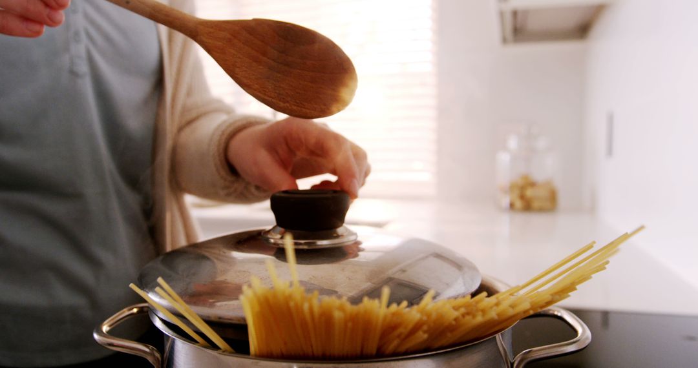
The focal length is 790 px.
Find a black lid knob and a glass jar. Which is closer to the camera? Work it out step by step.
Black lid knob: pixel (310, 209), depth ≈ 57.0 cm
Glass jar: pixel (526, 172), depth ≈ 173.8 cm
Compare the depths: 57.0 < 173.8
Closer: black lid knob
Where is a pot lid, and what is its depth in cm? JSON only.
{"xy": [316, 262], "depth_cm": 54.7}
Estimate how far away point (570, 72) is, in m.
1.737
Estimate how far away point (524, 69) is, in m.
1.771
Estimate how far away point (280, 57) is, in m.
0.633
